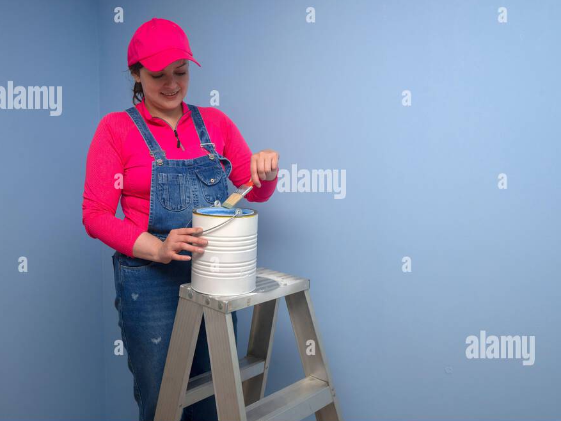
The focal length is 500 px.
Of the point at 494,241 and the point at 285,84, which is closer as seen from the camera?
the point at 494,241

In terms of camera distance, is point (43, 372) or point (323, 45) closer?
point (323, 45)

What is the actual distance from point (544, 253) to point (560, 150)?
305 millimetres

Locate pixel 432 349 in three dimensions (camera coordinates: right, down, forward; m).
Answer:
(0.50, 0.45, 1.60)

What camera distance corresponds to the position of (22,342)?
2069mm

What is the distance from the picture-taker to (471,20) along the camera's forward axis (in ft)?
4.85

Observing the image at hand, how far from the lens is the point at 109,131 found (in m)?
1.36

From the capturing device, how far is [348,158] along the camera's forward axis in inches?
66.8

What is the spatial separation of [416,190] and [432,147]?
15 cm

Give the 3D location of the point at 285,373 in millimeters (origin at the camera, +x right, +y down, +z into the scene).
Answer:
(21, 612, 1884)

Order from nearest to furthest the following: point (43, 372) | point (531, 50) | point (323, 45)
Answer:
point (531, 50)
point (323, 45)
point (43, 372)

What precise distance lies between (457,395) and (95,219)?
3.99ft

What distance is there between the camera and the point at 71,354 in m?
2.26

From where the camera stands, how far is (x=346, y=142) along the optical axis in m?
1.70

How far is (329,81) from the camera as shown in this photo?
1.71m

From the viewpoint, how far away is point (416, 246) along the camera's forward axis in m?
1.61

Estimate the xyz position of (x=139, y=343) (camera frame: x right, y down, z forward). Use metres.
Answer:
(-0.39, 0.37, 1.42)

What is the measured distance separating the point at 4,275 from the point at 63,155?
1.80 feet

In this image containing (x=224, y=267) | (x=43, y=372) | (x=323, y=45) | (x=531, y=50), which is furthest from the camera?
(x=43, y=372)

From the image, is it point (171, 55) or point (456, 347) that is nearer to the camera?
point (171, 55)

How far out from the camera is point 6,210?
2.00 metres

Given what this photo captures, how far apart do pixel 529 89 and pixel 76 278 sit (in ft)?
6.40

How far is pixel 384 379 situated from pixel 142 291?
2.81 ft
